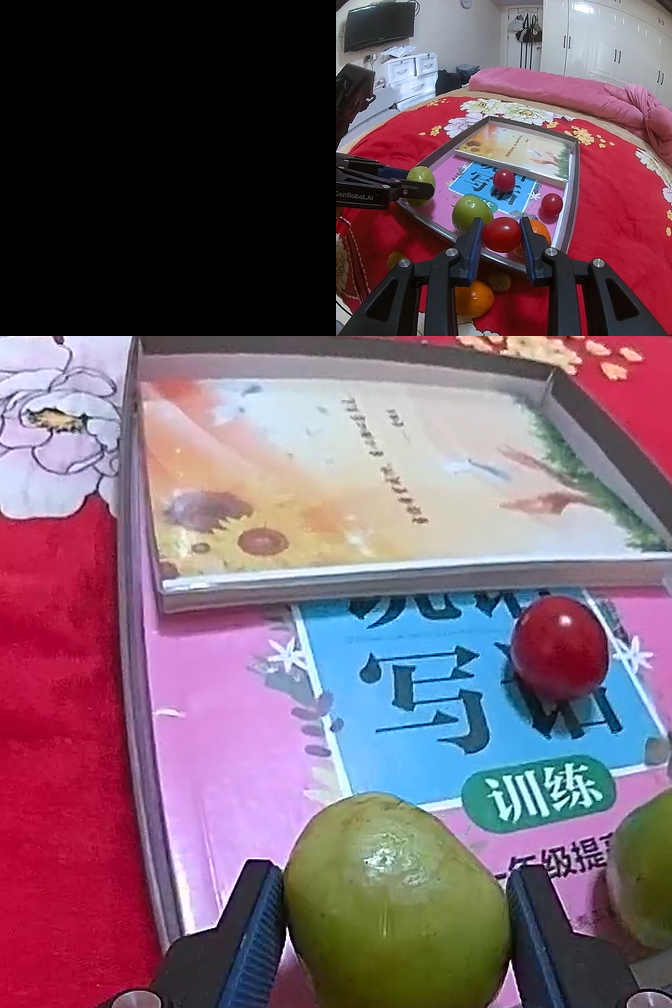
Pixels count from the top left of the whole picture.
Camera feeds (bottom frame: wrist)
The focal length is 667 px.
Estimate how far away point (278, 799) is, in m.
0.165
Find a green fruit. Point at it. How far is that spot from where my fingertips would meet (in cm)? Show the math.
Where the fingertips would meet: at (400, 882), depth ≈ 13.1 cm
Green fruit: at (397, 922), depth ≈ 9.9 cm
Forward = object depth − fingertip depth = 9.9 − 13.1 = -3.2 cm
Right of the fingertips ≈ 0.0 cm
Down from the fingertips ≈ -0.2 cm
Total distance = √(forward² + right² + down²) = √((-3.2)² + 0.0² + (-0.2)²) = 3.2 cm
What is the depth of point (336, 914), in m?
0.101
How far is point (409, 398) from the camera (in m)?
0.291
